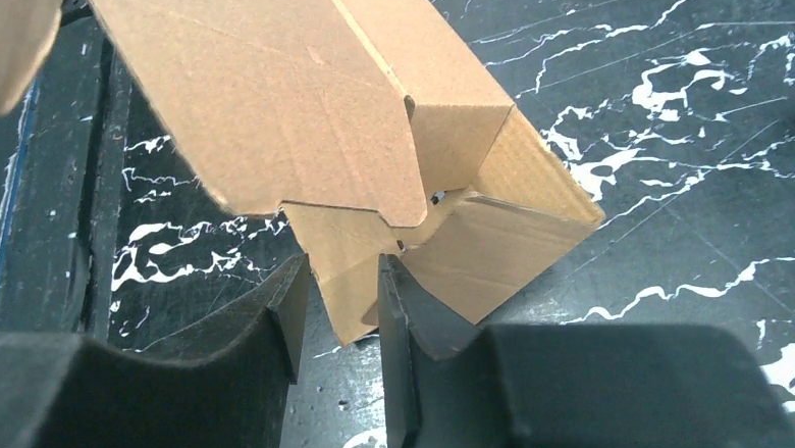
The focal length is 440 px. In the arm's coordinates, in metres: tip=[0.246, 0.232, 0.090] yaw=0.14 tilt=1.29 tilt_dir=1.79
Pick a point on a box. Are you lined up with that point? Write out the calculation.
Box: pixel (361, 122)
Where the gripper would land if lowered straight down: (340, 264)
Gap right in the image ≈ 0.020 m
Gap up in the image ≈ 0.021 m
Image right, in the arm's axes = (cos(yaw), sin(yaw)) = (cos(0.14), sin(0.14)) = (0.990, 0.140)
Image up, in the arm's axes = (-sin(yaw), cos(yaw)) = (-0.140, 0.990)
Move = gap right × image right + gap up × image up = 0.020 × (0.990, 0.140) + 0.021 × (-0.140, 0.990) = (0.017, 0.024) m
Goal = tip + move = (0.246, 0.232) + (0.017, 0.024) = (0.263, 0.256) m
Length of the move = √(0.017² + 0.024²) = 0.029 m
Lined up (within 0.02 m)? 0.029 ≥ 0.02, so no
